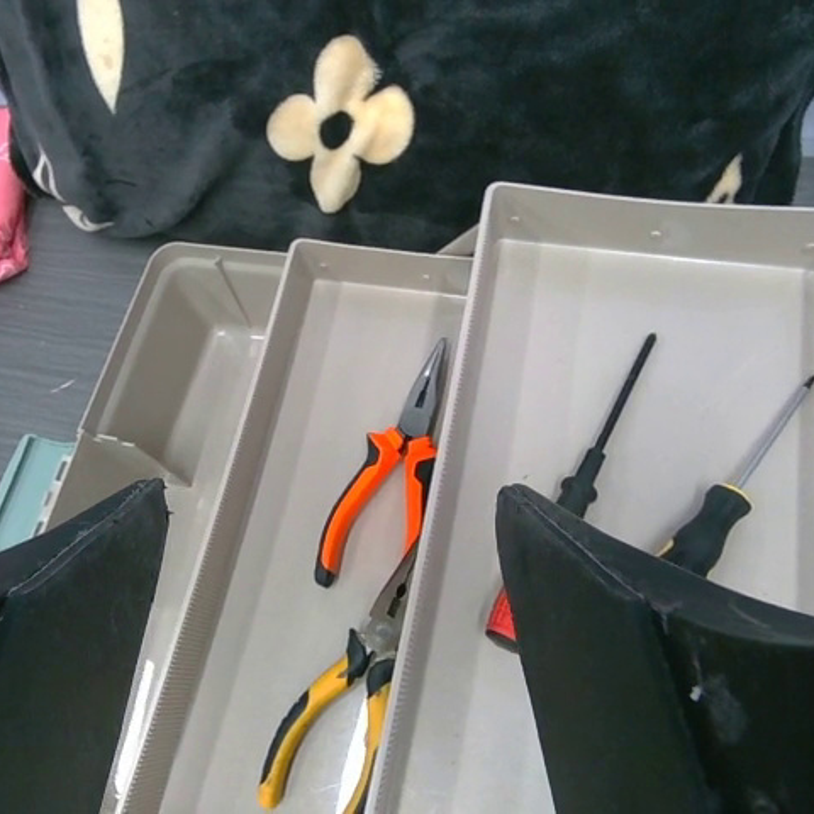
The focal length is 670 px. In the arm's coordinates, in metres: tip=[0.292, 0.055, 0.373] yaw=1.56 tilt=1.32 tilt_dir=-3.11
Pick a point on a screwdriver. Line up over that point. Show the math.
Screwdriver: pixel (696, 546)
Spot straight below the gripper: (401, 626)
Error right in the image ~ 0.125 m
Error up in the image ~ 0.019 m
Image right, in the arm's axes = (cos(yaw), sin(yaw)) = (cos(1.56), sin(1.56)) = (0.011, 1.000)
Image up, in the arm's axes = (-sin(yaw), cos(yaw)) = (-1.000, 0.011)
Move = error right * image right + error up * image up = 0.125 * (0.011, 1.000) + 0.019 * (-1.000, 0.011) = (-0.018, 0.125) m
New position = tip + move = (0.292, 0.055) + (-0.018, 0.125) = (0.274, 0.180) m
Distance to move = sqrt((-0.018)**2 + 0.125**2) = 0.126 m
Lined up already (within 0.02 m)? 0.126 >= 0.02, so no
